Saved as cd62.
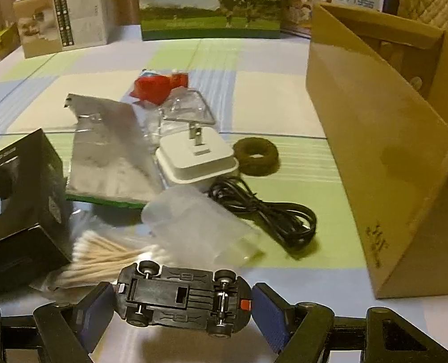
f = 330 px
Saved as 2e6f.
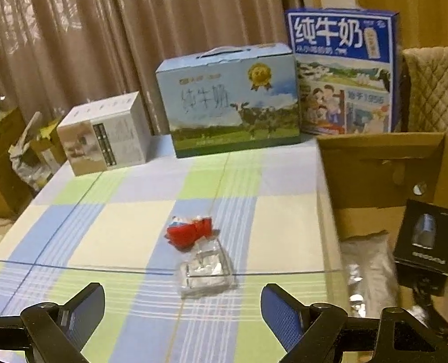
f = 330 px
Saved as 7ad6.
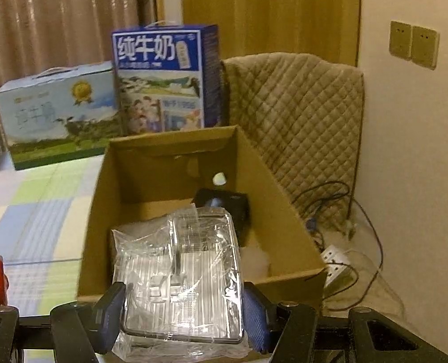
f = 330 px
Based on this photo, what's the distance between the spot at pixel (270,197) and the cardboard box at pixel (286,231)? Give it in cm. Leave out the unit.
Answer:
6.4
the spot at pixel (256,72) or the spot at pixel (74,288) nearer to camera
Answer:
spot at pixel (74,288)
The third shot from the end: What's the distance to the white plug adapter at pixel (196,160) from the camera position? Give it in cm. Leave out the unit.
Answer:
27.5
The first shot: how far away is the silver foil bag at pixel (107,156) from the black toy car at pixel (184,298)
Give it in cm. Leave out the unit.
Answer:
16.5
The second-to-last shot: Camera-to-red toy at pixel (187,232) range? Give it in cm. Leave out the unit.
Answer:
47.1
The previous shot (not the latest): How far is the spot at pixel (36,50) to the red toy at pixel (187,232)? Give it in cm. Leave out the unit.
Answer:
158.8
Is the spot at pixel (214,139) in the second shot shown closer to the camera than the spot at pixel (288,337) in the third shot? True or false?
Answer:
false
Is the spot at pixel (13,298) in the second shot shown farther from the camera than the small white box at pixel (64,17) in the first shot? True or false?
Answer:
false
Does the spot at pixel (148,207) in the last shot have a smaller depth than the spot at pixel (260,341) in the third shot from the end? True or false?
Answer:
false
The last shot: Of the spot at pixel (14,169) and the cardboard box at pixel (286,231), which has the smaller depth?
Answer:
cardboard box at pixel (286,231)
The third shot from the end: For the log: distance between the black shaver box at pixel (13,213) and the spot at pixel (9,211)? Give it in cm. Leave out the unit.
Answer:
0.6
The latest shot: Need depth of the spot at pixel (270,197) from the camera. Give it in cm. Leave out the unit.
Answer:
41.1
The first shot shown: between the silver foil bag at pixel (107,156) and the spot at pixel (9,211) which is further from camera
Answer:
silver foil bag at pixel (107,156)
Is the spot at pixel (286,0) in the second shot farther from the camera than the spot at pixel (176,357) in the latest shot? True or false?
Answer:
true
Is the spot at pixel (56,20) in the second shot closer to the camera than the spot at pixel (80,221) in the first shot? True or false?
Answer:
false
